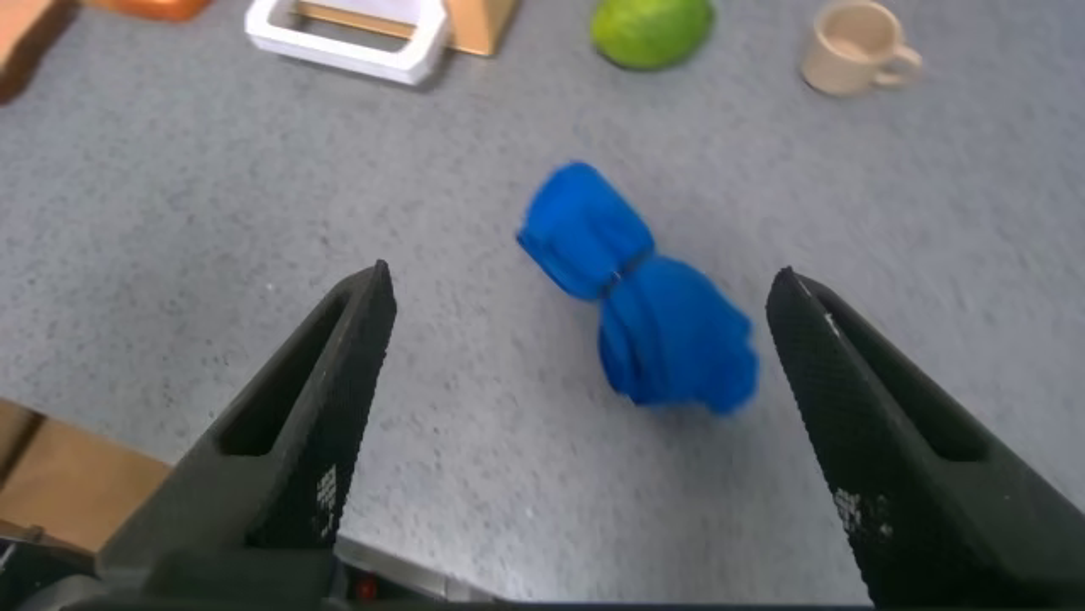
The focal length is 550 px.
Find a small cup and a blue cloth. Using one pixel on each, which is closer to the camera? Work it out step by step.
Small cup: at (860, 56), depth ≈ 36.3 cm
Blue cloth: at (675, 355), depth ≈ 29.8 cm
Comparison: 29.8 < 36.3
Answer: blue cloth
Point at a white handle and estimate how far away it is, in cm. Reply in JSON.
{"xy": [404, 67], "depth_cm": 38.1}
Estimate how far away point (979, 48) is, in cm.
40.3
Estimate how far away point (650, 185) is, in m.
0.385
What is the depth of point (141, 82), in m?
0.449
